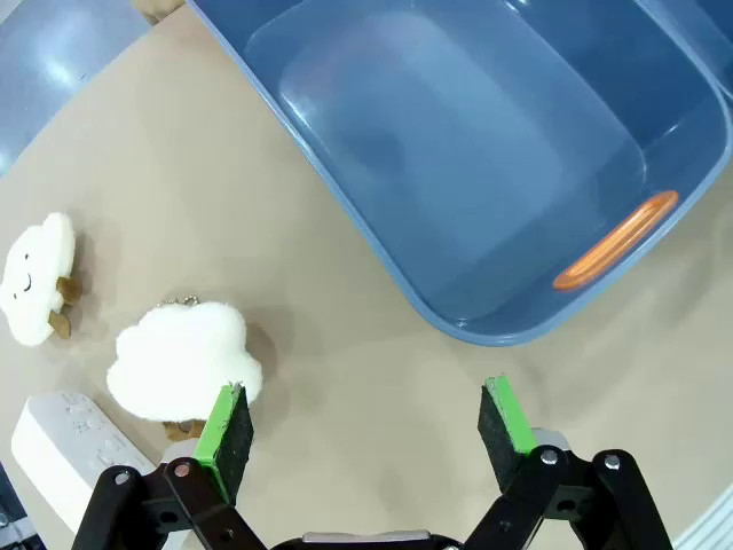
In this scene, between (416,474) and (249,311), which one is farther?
(249,311)

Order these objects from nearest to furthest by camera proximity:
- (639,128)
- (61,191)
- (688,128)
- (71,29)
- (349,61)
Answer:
(688,128) → (639,128) → (349,61) → (61,191) → (71,29)

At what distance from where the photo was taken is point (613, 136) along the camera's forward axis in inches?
9.20

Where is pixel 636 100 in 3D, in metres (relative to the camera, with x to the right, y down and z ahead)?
(0.170, -0.114, 0.206)

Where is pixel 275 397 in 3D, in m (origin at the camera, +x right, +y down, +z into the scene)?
(-0.056, 0.072, 0.246)

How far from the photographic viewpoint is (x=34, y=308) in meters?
0.242

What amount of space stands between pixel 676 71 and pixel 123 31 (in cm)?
203.8

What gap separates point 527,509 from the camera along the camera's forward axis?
78 mm

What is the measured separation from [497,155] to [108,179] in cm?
28.9

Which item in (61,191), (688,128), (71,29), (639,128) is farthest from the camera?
(71,29)

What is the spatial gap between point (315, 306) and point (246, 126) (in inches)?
5.32

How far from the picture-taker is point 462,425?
23.3cm

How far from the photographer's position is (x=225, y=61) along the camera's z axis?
278 millimetres

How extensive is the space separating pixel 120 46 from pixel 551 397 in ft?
6.531

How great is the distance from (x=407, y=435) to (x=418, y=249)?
0.364 ft

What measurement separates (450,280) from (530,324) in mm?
93

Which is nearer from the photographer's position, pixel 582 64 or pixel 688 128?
pixel 688 128

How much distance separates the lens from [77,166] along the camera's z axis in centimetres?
28.5

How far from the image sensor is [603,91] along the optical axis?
9.02 inches

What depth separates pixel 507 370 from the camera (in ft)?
0.765

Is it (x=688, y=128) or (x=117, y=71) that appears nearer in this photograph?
(x=688, y=128)

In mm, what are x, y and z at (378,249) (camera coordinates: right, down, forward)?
(4, -12, 151)

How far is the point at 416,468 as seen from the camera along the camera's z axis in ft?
0.764
